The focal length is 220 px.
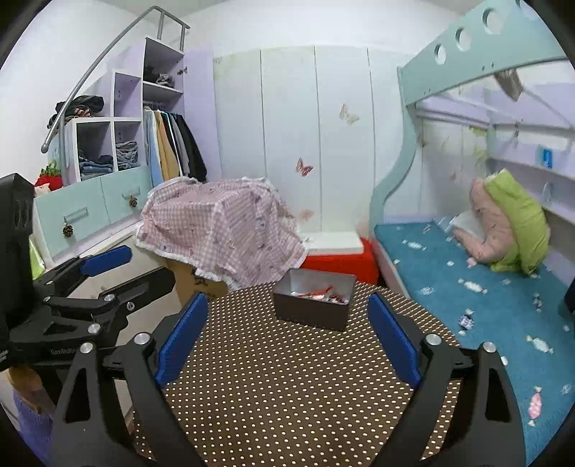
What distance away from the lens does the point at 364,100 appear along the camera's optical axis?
1.303 meters

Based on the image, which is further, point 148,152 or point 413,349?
point 148,152

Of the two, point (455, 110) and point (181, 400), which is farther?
point (455, 110)

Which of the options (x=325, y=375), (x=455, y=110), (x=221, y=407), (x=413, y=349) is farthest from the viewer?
(x=455, y=110)

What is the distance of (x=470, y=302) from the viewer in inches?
26.85

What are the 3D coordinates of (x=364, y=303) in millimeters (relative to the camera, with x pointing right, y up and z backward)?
(163, -147, -436)

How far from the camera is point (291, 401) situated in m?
0.249

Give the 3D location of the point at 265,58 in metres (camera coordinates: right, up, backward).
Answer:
(-0.161, 1.296, -1.255)

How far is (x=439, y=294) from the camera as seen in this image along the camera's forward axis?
78.3 cm

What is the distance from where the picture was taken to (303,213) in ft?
5.483

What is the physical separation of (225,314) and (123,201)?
2.924 feet

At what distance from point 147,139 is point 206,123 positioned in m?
0.526

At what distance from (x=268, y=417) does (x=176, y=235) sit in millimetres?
972

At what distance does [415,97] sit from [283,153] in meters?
1.024

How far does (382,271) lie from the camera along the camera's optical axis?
4.291ft

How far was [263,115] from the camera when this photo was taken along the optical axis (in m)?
1.433

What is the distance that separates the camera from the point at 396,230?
1469 millimetres
